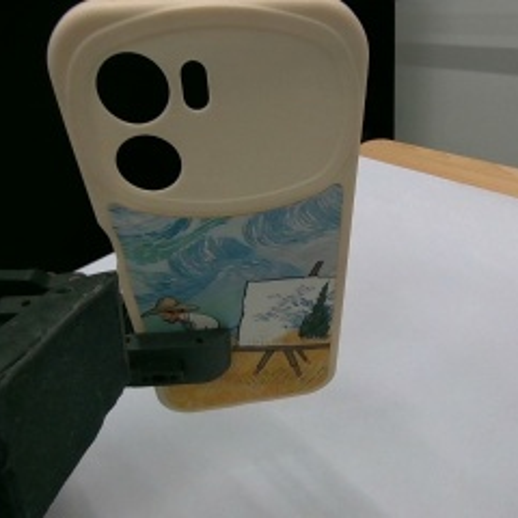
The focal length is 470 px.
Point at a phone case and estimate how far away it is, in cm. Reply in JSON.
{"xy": [266, 134], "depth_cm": 13.0}
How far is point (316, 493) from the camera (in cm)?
24.1
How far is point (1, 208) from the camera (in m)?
1.05
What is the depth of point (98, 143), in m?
0.12
